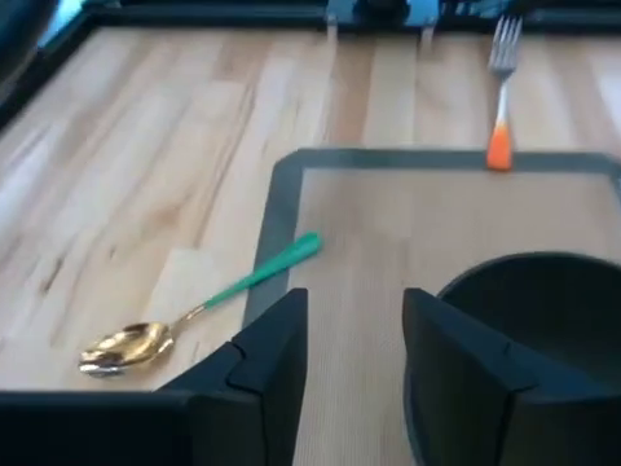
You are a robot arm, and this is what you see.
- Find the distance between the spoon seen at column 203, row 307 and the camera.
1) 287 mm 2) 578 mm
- 1) 287 mm
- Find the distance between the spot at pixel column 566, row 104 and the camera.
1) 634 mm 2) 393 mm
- 2) 393 mm
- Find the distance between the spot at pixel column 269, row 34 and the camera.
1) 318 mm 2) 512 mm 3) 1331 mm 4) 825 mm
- 2) 512 mm
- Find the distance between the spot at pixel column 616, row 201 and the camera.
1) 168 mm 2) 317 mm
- 2) 317 mm
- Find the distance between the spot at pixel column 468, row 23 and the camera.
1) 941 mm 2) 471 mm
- 2) 471 mm
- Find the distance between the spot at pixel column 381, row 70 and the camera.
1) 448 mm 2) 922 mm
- 1) 448 mm
